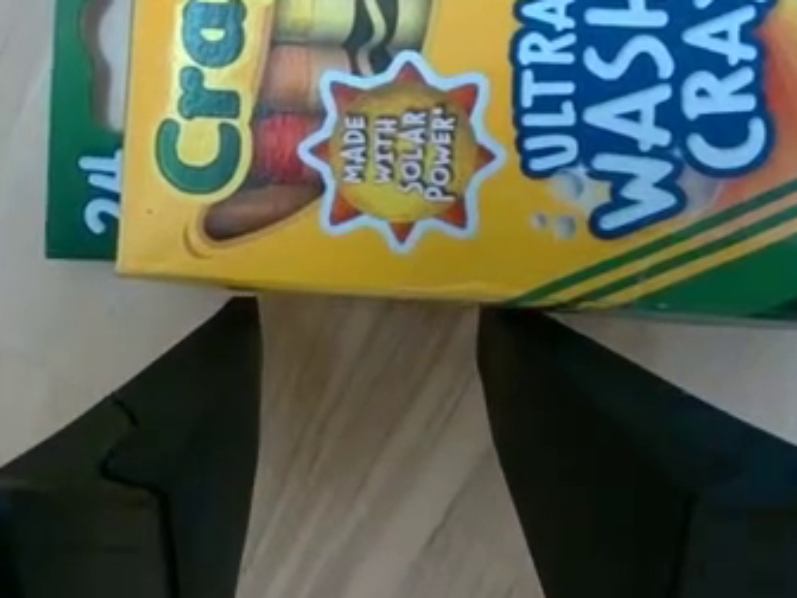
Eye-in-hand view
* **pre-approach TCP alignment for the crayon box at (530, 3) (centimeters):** 1.4 right, then 4.7 up
